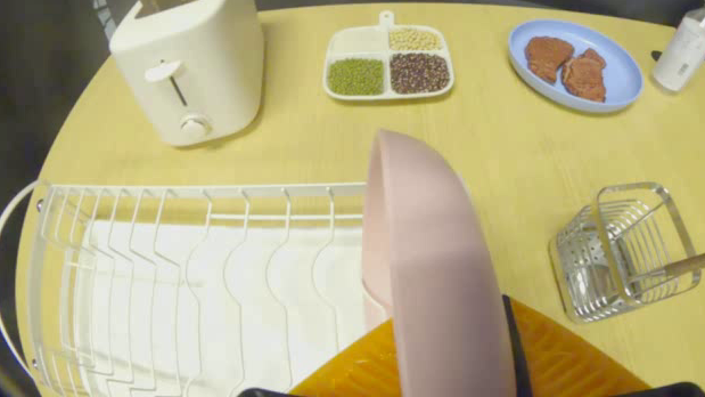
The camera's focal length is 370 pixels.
From where this photo was taken, how far away is pixel (x=468, y=177)? A rough figure will do.
Answer:
35 cm
From where this photo was taken, how far away is pixel (x=378, y=74)? A rough figure will do.
Answer:
42 cm
From where this photo was taken, how far away is pixel (x=268, y=1)? A rough figure will do.
Answer:
66 cm
